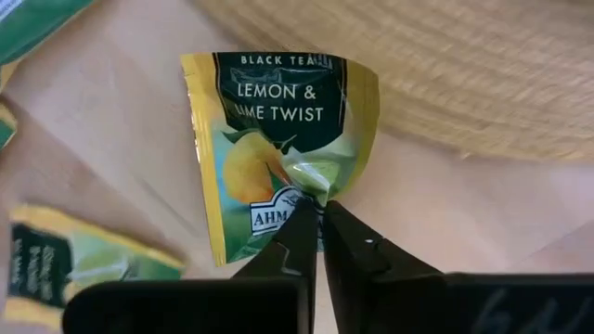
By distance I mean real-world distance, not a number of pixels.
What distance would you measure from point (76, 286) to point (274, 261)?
118 mm

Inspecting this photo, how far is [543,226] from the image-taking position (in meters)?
0.106

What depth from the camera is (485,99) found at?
0.305 feet

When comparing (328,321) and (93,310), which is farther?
(328,321)

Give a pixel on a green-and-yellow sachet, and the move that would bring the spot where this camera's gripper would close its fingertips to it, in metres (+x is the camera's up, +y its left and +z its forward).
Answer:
(278, 139), offset (0.027, 0.016, -0.008)

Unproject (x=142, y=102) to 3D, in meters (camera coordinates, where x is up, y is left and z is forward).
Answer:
(0.022, 0.054, 0.106)

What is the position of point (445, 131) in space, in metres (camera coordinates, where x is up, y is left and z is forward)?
(0.011, -0.049, 0.098)

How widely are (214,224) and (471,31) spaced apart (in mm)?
106

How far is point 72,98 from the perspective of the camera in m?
0.108

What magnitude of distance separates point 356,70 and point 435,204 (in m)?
0.055

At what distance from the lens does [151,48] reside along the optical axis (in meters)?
0.099

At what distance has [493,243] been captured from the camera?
0.109m

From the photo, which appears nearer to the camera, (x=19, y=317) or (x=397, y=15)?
(x=397, y=15)

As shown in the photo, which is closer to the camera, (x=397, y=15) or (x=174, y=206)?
(x=397, y=15)

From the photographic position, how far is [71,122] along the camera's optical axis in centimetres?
11.1

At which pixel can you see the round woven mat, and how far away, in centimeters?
[483,65], 9.0 centimeters

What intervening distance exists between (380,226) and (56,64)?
0.129 metres

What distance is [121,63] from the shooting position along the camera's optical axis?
0.335 feet

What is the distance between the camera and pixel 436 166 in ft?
0.336
